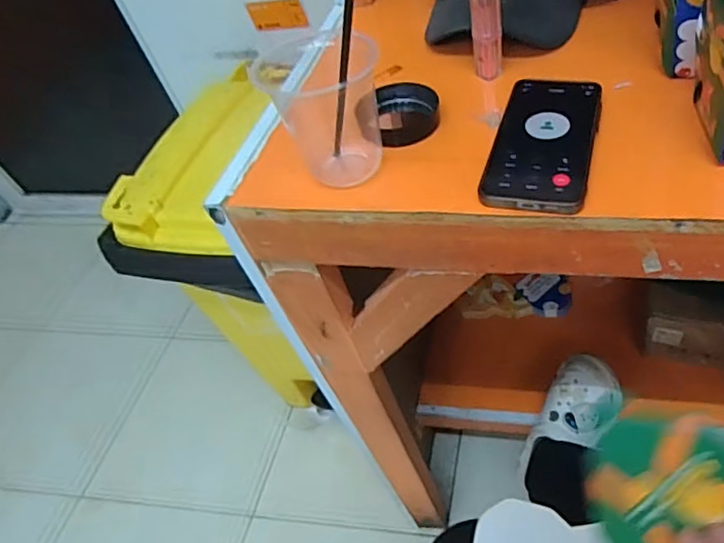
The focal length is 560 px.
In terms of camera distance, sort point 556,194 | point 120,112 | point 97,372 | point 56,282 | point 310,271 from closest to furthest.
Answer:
point 556,194 < point 310,271 < point 97,372 < point 56,282 < point 120,112

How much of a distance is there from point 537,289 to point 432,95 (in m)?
0.699

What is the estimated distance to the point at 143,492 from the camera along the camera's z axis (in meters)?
1.317

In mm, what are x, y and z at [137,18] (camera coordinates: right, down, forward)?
(-429, -508, 1199)

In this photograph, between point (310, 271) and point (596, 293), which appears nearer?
point (310, 271)

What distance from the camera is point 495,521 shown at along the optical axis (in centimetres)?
48.0

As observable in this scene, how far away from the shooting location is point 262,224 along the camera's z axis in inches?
18.82

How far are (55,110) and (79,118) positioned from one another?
70 mm

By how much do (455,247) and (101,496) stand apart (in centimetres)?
117.6

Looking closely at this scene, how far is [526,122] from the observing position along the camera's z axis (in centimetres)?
44.3

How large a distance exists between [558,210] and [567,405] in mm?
600

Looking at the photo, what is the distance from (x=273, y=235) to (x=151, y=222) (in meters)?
0.452

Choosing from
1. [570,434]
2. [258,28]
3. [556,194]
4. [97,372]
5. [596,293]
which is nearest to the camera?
[556,194]

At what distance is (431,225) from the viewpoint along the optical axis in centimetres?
42.2

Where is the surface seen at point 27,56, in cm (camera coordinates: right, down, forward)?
(-97.7, -66.0, 190.3)

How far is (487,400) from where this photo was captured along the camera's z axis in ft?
3.717

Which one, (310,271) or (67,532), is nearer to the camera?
(310,271)

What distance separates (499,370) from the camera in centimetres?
112.8

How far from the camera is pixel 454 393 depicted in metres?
1.152

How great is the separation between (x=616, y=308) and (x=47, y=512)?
4.025 feet

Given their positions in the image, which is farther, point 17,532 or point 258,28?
point 17,532

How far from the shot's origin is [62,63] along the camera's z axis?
1978mm

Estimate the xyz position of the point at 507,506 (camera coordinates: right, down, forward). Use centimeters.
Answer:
(13.1, 20.6, 48.4)
